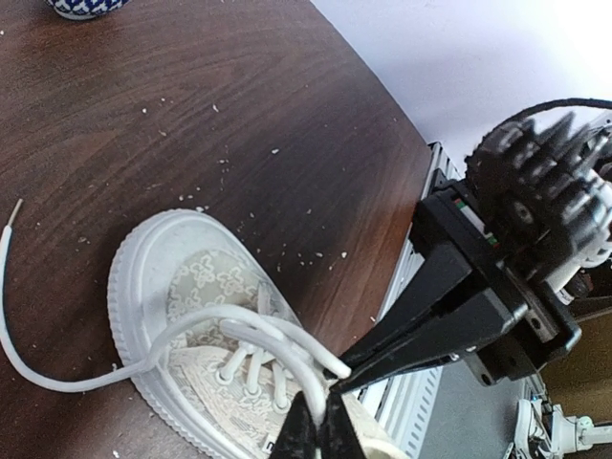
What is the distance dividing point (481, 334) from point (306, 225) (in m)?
0.197

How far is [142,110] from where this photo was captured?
20.8 cm

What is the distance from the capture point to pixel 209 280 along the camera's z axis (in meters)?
0.163

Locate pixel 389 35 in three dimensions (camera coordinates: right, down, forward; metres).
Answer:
(0.142, -0.386, 0.517)

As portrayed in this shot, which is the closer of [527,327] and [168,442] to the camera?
[527,327]

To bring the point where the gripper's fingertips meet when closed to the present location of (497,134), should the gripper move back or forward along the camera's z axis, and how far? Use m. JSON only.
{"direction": "back", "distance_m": 0.027}

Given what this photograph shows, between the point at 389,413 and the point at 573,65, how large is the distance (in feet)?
2.194

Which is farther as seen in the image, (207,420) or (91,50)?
(91,50)

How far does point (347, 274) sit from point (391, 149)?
24.6 cm

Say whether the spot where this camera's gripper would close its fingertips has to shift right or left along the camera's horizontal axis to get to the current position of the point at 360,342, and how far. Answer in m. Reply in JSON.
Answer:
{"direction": "right", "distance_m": 0.018}

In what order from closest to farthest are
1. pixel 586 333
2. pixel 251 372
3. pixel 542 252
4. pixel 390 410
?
pixel 542 252
pixel 251 372
pixel 390 410
pixel 586 333

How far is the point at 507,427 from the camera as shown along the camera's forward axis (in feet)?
1.489

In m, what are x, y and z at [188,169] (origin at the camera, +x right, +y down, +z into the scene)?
(-0.093, -0.052, 0.223)

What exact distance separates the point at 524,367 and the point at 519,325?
2.2cm

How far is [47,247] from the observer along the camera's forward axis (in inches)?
5.51

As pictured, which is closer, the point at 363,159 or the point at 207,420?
the point at 207,420

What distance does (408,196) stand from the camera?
1.467 ft

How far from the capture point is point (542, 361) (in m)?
0.115

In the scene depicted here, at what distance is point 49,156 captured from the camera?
0.152m

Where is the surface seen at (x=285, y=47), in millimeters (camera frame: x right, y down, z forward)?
(-38, -252, 370)

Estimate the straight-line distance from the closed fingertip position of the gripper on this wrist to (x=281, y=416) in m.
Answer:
0.062

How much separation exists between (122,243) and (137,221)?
0.124 feet

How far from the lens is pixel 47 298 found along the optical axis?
0.434 ft

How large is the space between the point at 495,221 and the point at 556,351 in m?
0.073

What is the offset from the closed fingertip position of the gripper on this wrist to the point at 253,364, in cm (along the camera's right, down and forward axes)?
(-3.1, 0.8, 5.5)

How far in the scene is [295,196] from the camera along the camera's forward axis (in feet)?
0.952

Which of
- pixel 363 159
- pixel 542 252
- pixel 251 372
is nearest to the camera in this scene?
pixel 542 252
